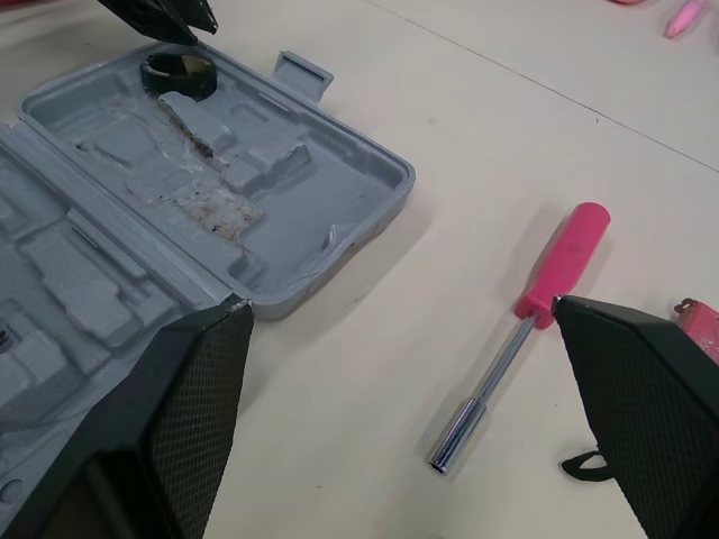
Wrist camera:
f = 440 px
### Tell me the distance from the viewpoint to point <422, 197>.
Approx. 26 cm.

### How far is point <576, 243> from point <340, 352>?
Approx. 14 cm.

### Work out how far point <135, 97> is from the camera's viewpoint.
Approx. 28 cm.

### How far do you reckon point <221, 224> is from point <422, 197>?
Approx. 12 cm.

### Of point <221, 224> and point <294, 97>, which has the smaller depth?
Point <221, 224>.

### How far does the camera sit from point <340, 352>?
Approx. 20 cm.

